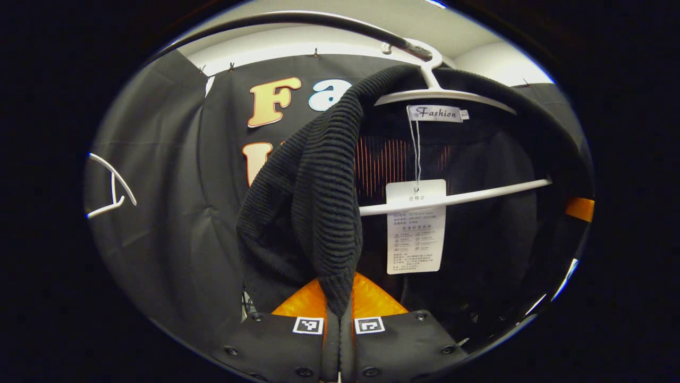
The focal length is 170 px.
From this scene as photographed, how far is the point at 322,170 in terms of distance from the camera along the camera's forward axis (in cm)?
8.8

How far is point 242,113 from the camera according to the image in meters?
0.742

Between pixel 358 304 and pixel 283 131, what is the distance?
86.4 cm

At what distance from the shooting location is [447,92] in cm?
8.8

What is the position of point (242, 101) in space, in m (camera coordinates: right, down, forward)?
(-0.565, -0.613, 0.733)

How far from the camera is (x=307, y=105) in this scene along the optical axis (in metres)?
0.767

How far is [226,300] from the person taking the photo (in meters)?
0.650

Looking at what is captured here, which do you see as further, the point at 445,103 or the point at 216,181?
the point at 216,181

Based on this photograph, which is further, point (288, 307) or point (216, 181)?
point (216, 181)

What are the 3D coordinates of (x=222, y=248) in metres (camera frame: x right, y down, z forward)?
(-0.673, 0.353, 0.763)

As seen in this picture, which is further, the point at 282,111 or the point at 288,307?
the point at 282,111

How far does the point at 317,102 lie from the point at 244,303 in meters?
1.486

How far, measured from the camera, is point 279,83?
743 mm

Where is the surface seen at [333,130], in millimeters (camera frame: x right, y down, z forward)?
(-3, -40, 88)

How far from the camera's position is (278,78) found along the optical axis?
74.2cm

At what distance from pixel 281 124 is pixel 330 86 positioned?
0.366 m

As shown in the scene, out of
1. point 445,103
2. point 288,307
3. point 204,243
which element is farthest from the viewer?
point 204,243

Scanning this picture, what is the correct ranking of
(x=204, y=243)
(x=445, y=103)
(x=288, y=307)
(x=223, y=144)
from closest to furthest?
(x=288, y=307)
(x=445, y=103)
(x=204, y=243)
(x=223, y=144)

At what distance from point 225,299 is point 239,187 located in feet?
2.599

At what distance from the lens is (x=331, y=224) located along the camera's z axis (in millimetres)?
88

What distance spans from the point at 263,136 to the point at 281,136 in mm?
103

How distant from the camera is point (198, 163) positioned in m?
0.700

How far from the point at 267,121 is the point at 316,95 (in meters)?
0.304
